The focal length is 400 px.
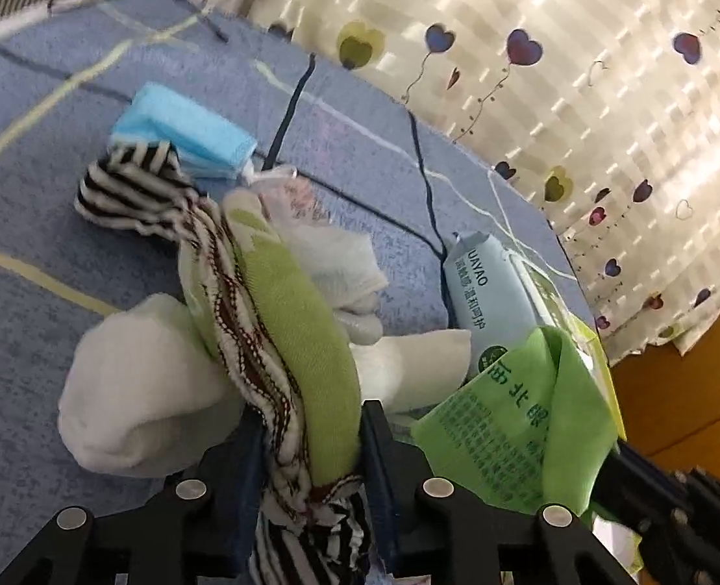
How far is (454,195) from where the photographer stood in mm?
452

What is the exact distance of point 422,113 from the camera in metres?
0.591

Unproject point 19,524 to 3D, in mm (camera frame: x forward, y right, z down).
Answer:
(81, -114, 80)

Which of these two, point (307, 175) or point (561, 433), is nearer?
point (561, 433)

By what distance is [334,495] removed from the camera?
0.102 m

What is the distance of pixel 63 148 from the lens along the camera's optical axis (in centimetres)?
17.3

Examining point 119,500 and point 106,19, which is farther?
point 106,19

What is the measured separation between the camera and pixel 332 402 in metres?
0.108

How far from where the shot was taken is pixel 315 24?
478 millimetres

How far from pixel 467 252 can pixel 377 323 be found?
0.164 m

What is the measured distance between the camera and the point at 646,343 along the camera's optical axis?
0.906 metres

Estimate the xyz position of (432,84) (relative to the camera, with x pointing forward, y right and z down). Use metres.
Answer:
(0.549, 0.118, -0.319)

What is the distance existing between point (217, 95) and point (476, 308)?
266 mm

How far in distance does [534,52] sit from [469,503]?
2.293 feet

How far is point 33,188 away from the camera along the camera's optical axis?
15.0 cm

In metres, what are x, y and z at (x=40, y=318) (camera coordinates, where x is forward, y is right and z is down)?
(0.126, -0.131, 0.009)

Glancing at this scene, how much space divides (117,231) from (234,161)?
7.8 centimetres

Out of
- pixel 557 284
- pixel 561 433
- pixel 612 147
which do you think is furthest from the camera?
pixel 612 147

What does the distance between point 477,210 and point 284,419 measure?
429 millimetres

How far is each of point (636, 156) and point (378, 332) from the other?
736mm

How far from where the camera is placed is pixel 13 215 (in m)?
0.136

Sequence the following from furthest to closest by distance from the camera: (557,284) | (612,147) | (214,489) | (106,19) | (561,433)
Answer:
(612,147), (557,284), (106,19), (561,433), (214,489)

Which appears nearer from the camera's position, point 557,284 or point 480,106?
point 557,284
